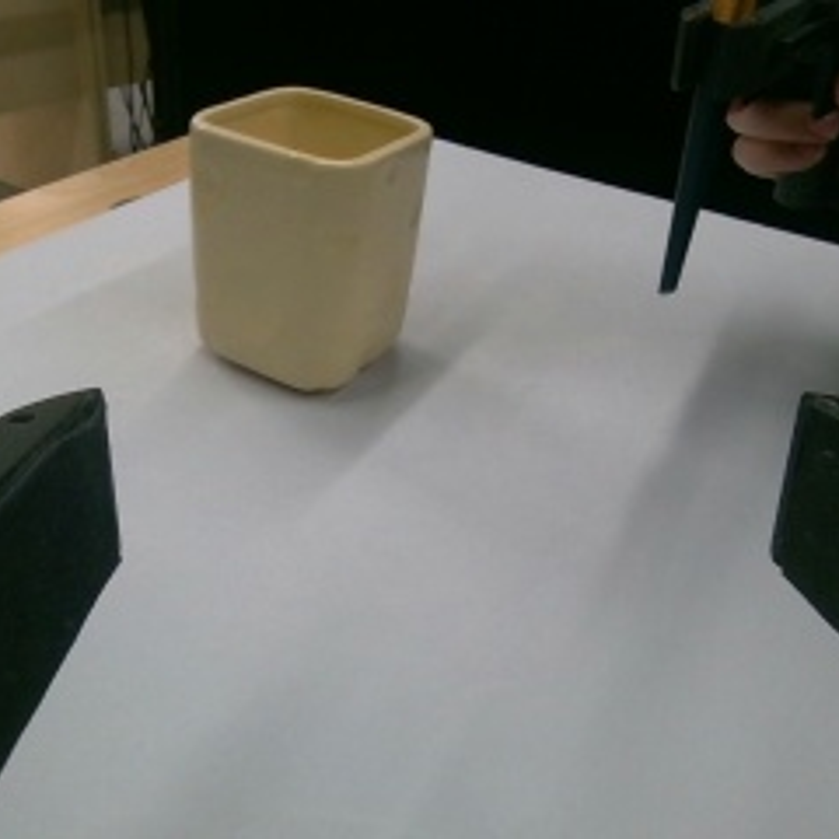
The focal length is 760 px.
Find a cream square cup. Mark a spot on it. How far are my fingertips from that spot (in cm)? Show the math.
Where the fingertips would meet: at (434, 433), depth ≈ 11.2 cm
Cream square cup: at (333, 319), depth ≈ 32.2 cm
Ahead = object depth - fingertip depth = 32.2 - 11.2 = 21.0 cm
Right of the fingertips ≈ -2.4 cm
Down from the fingertips ≈ -4.4 cm
Distance = √(ahead² + right² + down²) = √(21.0² + (-2.4)² + (-4.4)²) = 21.6 cm
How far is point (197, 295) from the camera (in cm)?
34.3
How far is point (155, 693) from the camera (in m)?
0.228
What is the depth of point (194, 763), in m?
0.212
